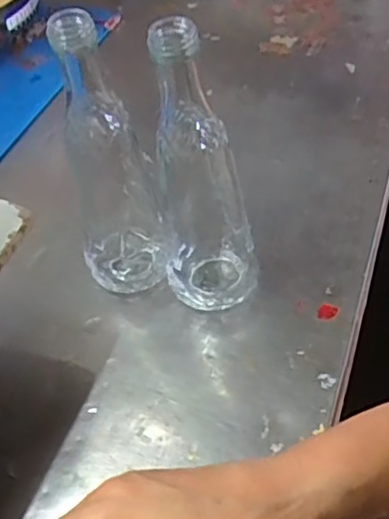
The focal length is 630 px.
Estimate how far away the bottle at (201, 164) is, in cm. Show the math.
Opposite edges: (190, 18), (216, 311)
Physical size ≈ 19.4 cm
Size in the image = √((216 − 190)² + (311 − 18)²) = 294 px
Distance from the camera = focal length × physical size / size in the image = 630 × 19.4 / 294 = 41.6 cm
